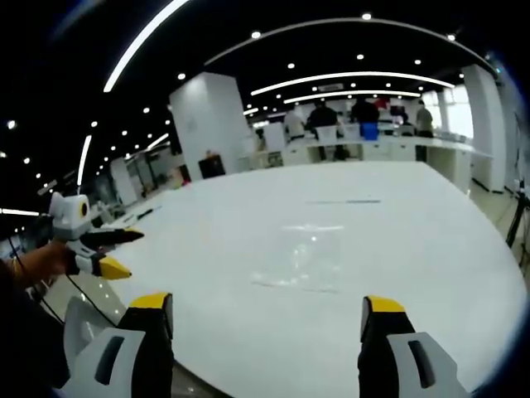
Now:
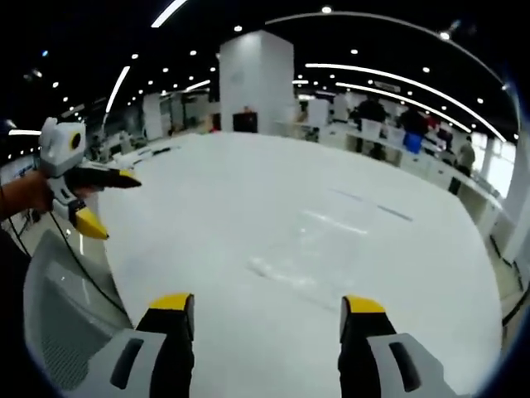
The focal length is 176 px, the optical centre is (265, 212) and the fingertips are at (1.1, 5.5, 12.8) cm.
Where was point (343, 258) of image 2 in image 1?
[329, 252]
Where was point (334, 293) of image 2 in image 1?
[330, 281]
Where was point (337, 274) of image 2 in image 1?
[327, 266]
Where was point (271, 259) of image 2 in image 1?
[268, 272]
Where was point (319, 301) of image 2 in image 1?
[319, 291]
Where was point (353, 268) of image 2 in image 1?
[340, 257]
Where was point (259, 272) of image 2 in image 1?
[262, 283]
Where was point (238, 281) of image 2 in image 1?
[248, 295]
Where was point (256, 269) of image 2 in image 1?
[258, 282]
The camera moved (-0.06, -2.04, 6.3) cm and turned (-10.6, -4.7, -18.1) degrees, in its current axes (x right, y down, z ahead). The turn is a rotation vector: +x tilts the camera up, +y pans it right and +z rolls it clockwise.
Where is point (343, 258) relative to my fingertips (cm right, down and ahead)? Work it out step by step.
In image 1: (329, 252)
Lens distortion: small
Corrected for the turn = (329, 252) rotated by (10.6, 4.7, 18.1) degrees = (332, 240)
Shift in y = 240 - 258 = -18 px
Pixels from centre = 240 - 212 = 28 px
Depth = (focal length · move down - pixels from centre · move ahead) / shift = (176 · (-2.04) - 28 · 6.3) / (-18) = (-359.04 - 176.4) / (-18) = -535.44 / (-18) = 29.7 cm
Right of the camera ≈ 14.4 cm
Down from the camera ≈ 8.5 cm
Offset = (right, down, depth) - fingertips = (14.4, 8.5, 29.7) - (1.1, 5.5, 12.8) = (13.3, 3.0, 16.9) cm
Between the fingers? no
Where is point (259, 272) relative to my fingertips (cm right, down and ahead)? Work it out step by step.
In image 1: (262, 283)
Lens distortion: too large to triangulate
Depth by eye ≈ 26.8 cm
Right of the camera ≈ -1.0 cm
Down from the camera ≈ 9.5 cm
Offset = (right, down, depth) - fingertips = (-1.0, 9.5, 26.8) - (1.1, 5.5, 12.8) = (-2.1, 4.0, 14.0) cm
Between the fingers? no
